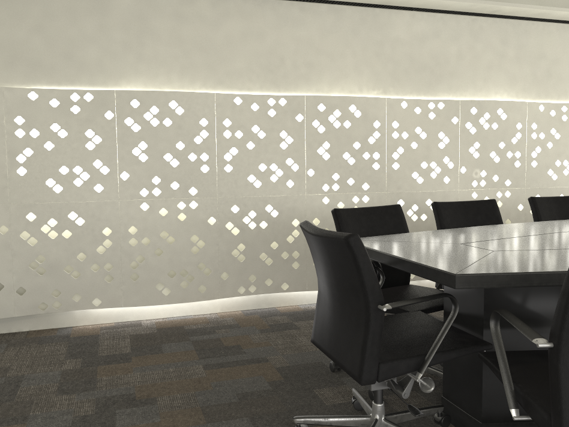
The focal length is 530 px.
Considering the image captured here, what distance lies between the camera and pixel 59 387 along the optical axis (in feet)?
7.61

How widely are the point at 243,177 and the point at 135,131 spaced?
723 millimetres

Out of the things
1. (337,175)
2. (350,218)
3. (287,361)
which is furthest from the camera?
(337,175)

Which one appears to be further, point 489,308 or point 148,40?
point 148,40

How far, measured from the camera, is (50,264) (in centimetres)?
308

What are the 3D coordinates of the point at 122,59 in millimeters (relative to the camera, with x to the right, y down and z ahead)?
(-974, -925, 3170)

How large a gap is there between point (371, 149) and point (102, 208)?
71.1 inches

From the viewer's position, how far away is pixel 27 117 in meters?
2.99

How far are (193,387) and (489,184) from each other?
2.75 meters

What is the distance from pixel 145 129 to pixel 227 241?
0.85m

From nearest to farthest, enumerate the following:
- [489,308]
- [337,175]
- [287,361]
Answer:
[489,308] < [287,361] < [337,175]

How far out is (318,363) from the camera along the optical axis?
2578 millimetres

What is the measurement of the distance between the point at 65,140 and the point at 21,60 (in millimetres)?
506

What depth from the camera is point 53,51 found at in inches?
120

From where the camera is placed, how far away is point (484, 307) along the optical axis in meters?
1.77

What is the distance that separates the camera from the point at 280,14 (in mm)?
3450

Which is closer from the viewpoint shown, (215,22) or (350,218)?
(350,218)

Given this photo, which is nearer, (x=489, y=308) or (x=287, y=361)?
(x=489, y=308)

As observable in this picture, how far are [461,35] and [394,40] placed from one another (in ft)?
1.80

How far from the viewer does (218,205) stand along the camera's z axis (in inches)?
132

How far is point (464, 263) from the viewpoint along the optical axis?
62.2 inches

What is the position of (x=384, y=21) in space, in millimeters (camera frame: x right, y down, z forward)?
(692, -1326, 3683)

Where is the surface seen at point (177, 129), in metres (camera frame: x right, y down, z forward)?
(-0.65, -0.51, 3.24)
